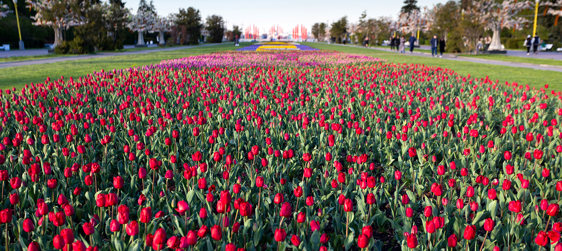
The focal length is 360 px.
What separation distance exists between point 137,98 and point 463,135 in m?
4.74

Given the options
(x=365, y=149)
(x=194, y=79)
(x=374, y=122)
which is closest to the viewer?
(x=365, y=149)

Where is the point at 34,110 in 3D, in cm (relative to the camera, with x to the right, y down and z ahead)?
(-336, -20, 492)

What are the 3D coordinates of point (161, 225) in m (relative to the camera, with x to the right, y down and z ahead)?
(-0.67, 0.56, 2.04)

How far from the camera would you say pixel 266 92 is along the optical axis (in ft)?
23.0

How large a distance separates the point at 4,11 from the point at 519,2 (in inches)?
2036

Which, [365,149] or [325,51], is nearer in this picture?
[365,149]

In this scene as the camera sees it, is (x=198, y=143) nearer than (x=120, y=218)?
No

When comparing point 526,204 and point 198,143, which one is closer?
point 526,204

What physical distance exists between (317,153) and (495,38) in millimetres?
38226

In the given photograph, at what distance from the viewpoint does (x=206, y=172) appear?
3.04 meters

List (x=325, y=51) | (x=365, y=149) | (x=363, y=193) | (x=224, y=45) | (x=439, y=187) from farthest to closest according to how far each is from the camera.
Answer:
(x=224, y=45), (x=325, y=51), (x=365, y=149), (x=363, y=193), (x=439, y=187)

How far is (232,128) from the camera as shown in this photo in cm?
450

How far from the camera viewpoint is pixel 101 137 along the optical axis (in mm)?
3820

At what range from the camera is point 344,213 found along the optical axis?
247cm

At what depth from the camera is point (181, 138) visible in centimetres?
395

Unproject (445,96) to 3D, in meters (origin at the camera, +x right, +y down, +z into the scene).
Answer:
(3.06, -0.54, 6.72)

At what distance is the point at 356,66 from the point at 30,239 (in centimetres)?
1159

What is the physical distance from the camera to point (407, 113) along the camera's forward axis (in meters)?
5.58

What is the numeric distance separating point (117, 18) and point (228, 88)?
28.8m

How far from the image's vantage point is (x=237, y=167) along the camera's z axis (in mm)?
2961

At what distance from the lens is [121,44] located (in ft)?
102

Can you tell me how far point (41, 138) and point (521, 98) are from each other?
6.97 m
